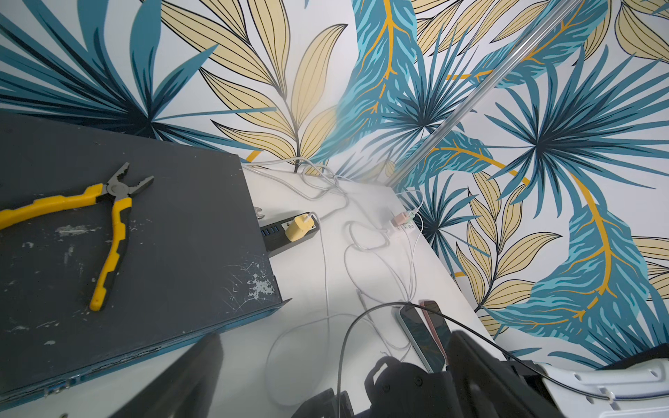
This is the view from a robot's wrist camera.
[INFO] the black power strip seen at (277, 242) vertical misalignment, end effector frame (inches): down: 6
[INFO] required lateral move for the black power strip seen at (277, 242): left
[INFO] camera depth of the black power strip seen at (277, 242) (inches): 17
